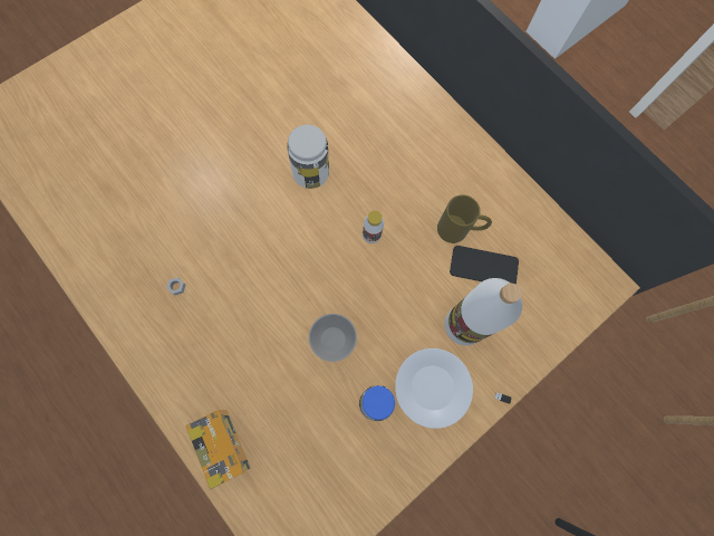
Quick one: depth of the spot at pixel (489, 256)? Roughly is fine.
Answer:
~113 cm
In this picture, how far from the camera is the bowl located at (333, 337)? Roughly is fine.
Answer:
~107 cm
Is the phone located at (483, 265) nearer the camera than the spot at pixel (239, 465) is? True or false?
Answer:
false
How far is the spot at pixel (279, 122) from me, looking through this camera? Roughly is fine.
Answer:
~121 cm
how far is it the bowl located at (333, 337) to the spot at pixel (489, 256)
Roughly is fine.
Answer:
~39 cm
